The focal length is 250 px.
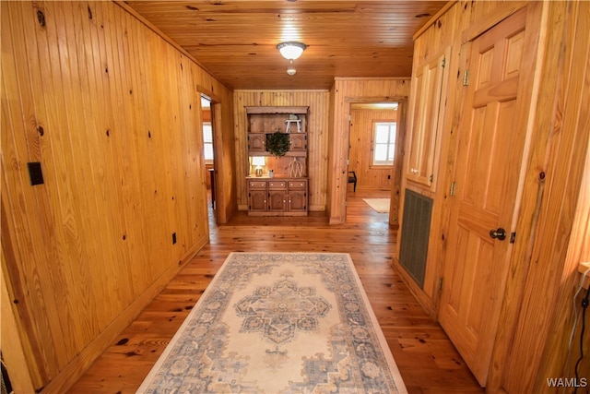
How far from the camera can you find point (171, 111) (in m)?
2.84

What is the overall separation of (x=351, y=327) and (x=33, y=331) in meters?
2.00

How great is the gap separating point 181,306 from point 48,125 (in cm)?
172

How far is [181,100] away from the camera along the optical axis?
305cm

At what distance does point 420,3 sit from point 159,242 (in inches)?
125

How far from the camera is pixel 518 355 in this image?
4.34 feet

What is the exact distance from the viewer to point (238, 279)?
2.80 meters

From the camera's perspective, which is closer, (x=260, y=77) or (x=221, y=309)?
(x=221, y=309)

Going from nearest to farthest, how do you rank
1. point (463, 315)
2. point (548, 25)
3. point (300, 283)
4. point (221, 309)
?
1. point (548, 25)
2. point (463, 315)
3. point (221, 309)
4. point (300, 283)

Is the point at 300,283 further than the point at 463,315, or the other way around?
the point at 300,283

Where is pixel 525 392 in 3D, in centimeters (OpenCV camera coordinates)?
(115, 98, 127)

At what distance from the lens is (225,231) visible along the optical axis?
175 inches

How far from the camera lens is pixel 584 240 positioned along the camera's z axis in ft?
3.57

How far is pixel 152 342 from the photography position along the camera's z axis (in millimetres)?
1902

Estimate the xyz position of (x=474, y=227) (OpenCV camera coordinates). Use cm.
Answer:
(120, 20, 169)

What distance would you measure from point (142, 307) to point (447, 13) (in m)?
3.60

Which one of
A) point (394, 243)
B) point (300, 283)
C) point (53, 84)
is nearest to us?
point (53, 84)

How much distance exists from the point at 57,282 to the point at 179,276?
147 cm

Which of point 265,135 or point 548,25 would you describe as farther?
point 265,135

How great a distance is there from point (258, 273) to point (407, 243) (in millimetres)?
1692

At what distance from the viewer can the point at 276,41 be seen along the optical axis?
2775 millimetres

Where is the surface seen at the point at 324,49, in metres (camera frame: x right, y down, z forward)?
(0.35, -1.74, 3.00)

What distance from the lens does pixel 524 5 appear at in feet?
4.28
